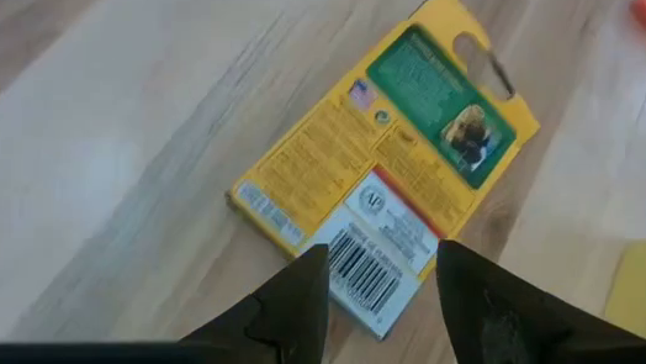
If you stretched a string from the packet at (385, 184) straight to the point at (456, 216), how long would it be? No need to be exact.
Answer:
~3 cm.
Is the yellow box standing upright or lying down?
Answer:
Lying down flat
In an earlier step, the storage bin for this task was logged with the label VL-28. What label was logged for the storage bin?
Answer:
The storage bin was logged with the label VL-28.
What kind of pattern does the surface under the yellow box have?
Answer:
It has a streaky wood-grain pattern.
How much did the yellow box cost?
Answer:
I can't tell from the photo how much the yellow box cost.
